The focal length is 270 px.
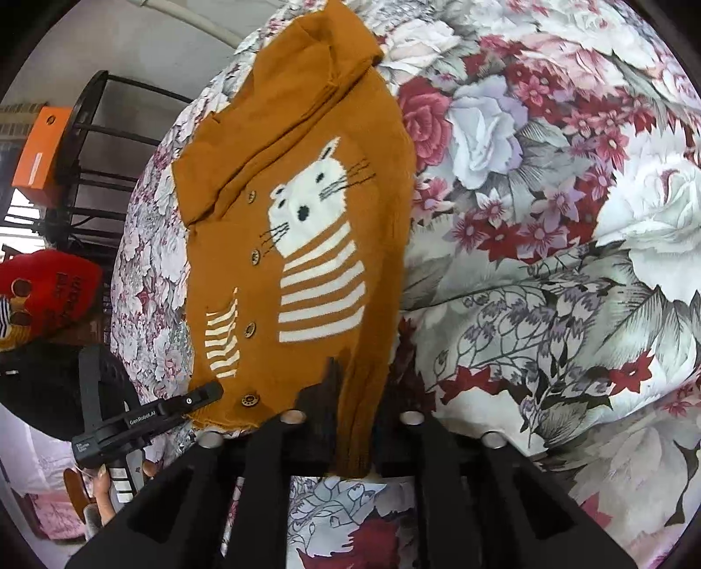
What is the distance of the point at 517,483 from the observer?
0.051 m

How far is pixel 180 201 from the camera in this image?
1.031ft

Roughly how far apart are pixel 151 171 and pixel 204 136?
26.3cm

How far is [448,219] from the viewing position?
116mm

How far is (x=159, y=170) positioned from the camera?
40.0 cm

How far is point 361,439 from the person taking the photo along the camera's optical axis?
0.082 metres

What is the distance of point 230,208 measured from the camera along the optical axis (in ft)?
0.838

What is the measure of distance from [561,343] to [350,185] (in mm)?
129

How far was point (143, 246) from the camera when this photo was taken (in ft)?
1.456

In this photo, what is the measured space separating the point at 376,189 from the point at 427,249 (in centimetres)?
4.3

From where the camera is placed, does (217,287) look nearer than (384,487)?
No

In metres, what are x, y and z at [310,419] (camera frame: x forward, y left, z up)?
(0.081, 0.013, -0.041)

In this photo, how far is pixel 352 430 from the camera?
8.4cm

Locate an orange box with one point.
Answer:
[42, 149]

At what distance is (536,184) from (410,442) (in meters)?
0.110

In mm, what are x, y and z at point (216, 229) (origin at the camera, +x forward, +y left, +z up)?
(269, 151, 74)

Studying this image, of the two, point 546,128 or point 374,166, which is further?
point 374,166

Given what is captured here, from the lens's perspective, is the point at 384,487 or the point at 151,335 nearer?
the point at 384,487
